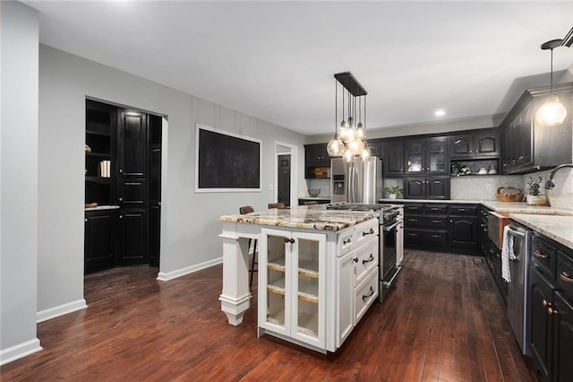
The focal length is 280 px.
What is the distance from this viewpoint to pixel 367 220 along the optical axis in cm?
241

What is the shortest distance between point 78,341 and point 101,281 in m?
1.56

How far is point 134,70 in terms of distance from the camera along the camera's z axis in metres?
3.09

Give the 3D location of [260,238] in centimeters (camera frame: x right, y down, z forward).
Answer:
(-19, 36, 213)

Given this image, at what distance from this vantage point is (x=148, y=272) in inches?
154

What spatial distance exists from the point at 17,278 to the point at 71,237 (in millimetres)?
780

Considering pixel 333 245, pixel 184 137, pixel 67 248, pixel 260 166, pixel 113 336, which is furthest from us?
pixel 260 166

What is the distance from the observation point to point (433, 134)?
5.42 meters

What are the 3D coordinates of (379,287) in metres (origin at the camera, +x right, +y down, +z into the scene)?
(0.95, 0.98, 2.86)

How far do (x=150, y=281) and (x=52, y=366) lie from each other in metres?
1.69

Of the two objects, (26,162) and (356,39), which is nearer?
(26,162)

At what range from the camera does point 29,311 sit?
2.01 metres

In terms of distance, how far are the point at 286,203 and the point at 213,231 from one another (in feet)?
13.2

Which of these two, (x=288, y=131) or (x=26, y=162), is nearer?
(x=26, y=162)

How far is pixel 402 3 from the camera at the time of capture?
1.93 metres

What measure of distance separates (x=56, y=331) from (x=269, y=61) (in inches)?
119

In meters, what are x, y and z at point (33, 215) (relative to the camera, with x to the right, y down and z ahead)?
(-1.85, 0.18, 2.05)

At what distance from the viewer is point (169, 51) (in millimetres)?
2672

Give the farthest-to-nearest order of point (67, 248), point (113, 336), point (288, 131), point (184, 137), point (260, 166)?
1. point (288, 131)
2. point (260, 166)
3. point (184, 137)
4. point (67, 248)
5. point (113, 336)

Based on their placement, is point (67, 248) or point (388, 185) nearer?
point (67, 248)

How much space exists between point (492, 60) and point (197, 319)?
376cm

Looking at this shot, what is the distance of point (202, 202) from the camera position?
4078 millimetres

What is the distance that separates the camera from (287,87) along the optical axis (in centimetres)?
361
